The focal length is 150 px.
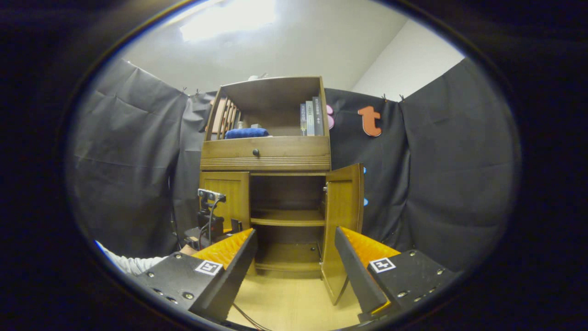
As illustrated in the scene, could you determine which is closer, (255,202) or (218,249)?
(218,249)

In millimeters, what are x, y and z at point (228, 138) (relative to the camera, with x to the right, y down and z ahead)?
(-294, -155, 601)

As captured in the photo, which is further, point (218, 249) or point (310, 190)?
point (310, 190)

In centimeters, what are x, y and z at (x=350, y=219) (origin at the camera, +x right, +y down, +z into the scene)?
(11.7, 12.0, 27.6)

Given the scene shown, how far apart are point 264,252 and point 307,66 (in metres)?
2.95

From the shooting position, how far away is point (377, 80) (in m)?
1.52

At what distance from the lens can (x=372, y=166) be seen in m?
0.95

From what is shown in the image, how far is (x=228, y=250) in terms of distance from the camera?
0.318 ft

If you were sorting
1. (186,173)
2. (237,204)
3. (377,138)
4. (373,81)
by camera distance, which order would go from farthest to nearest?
(373,81) → (377,138) → (186,173) → (237,204)

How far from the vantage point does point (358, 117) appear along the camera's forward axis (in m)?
1.01

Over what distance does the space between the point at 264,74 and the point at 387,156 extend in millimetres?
1127

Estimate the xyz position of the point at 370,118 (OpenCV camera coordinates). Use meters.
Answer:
(0.603, -0.463, 1.011)

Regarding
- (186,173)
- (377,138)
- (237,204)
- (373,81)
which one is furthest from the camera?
(373,81)

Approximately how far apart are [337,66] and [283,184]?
255.6cm

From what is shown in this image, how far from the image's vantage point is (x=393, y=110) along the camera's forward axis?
1.03 metres

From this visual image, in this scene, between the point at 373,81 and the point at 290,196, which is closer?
the point at 290,196

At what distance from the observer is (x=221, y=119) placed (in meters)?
0.74

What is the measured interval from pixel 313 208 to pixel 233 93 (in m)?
1.00

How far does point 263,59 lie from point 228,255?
278.4cm

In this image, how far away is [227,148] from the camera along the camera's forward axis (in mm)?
568

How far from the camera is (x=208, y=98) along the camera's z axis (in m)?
0.97

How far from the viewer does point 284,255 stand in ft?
2.13

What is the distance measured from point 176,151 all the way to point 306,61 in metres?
2.50
